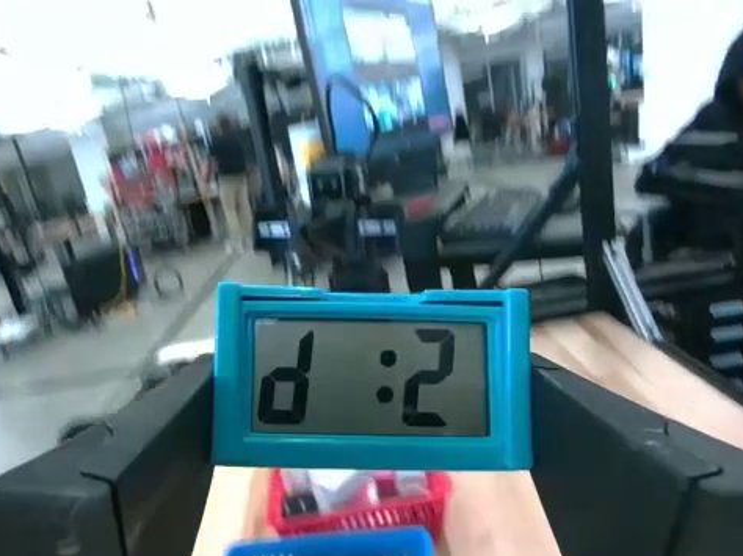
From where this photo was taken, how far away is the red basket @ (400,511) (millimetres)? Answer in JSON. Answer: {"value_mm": 397}
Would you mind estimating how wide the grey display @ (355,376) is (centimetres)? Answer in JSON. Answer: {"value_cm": 2.1}
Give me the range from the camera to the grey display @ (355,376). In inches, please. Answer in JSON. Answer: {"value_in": 3.7}
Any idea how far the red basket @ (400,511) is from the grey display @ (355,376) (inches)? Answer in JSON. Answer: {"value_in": 13.6}
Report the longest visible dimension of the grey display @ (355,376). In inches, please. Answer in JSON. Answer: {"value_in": 1.7}
